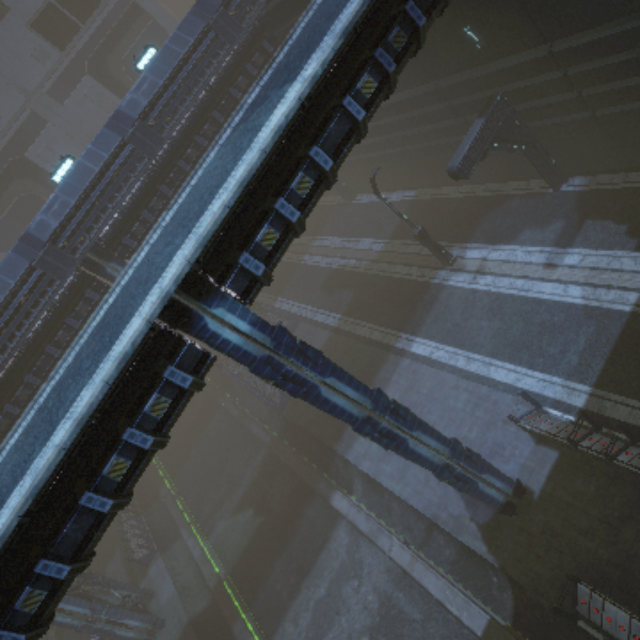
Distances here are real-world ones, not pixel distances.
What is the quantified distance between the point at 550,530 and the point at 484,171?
17366 millimetres

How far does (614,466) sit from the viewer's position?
570 inches

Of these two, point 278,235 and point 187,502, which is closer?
point 278,235

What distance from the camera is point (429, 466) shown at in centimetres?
1467

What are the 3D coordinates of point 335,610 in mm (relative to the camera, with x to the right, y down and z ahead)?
(687, 11105, 21635)

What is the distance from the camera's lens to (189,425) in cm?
4222

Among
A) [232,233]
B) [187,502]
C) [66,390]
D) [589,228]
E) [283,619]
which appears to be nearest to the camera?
[232,233]

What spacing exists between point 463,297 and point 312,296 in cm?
1337

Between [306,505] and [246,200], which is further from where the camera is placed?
[306,505]

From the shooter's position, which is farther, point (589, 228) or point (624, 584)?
point (589, 228)

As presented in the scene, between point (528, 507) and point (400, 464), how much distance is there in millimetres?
6113

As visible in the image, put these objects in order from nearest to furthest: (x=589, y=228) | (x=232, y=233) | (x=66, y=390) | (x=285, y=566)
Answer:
(x=232, y=233)
(x=66, y=390)
(x=589, y=228)
(x=285, y=566)

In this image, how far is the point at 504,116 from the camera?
67.6ft

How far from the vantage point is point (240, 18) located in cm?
2550

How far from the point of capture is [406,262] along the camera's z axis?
29.0 metres

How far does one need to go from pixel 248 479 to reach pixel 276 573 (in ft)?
23.1

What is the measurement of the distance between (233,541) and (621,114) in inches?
1021

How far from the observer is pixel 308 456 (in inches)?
1118

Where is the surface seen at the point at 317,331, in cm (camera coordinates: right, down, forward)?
(4, 69, 3249)

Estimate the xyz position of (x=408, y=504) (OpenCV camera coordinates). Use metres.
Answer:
(3.28, 6.71, 20.30)

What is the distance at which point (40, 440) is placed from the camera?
1174cm

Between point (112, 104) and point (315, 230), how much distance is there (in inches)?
785

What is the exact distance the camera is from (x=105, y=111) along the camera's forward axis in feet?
155
